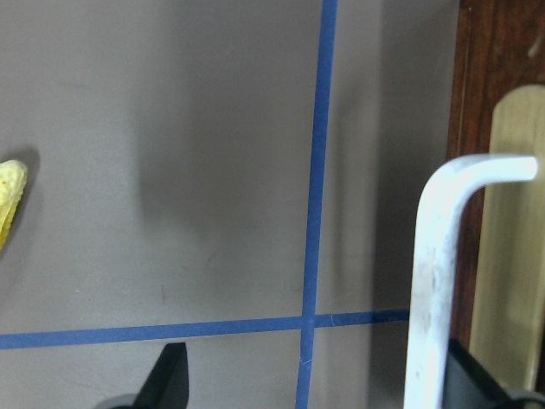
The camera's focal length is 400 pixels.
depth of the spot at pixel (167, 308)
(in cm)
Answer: Estimated at 26.7 centimeters.
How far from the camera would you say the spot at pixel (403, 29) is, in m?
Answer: 0.265 meters from the camera.
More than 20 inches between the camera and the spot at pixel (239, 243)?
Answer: No.
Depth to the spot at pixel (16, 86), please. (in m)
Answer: Roughly 0.221 meters from the viewpoint.
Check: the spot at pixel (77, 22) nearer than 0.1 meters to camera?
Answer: No.
